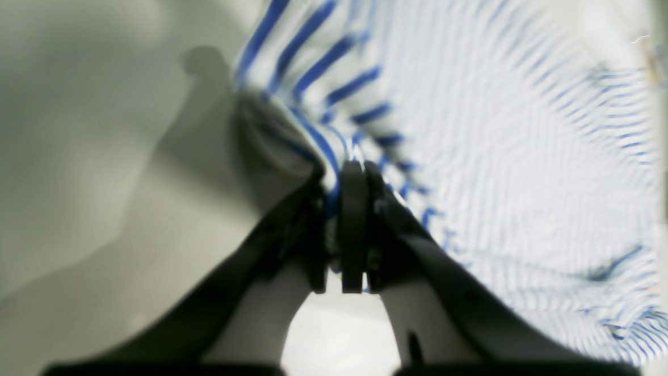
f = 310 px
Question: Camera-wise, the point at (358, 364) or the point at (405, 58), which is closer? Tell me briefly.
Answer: Closer: the point at (358, 364)

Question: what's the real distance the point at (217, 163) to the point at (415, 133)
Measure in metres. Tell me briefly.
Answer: That's roughly 0.147 m.

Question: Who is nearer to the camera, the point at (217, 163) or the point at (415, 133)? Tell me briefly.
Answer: The point at (217, 163) is closest.

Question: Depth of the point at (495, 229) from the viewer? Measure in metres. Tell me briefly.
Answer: Close to 0.271 m.

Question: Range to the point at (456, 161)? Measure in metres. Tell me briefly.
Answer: It's about 0.256 m away.

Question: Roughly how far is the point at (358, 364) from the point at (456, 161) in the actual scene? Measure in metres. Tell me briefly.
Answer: ~0.172 m

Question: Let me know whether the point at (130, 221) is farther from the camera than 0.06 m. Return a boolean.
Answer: True

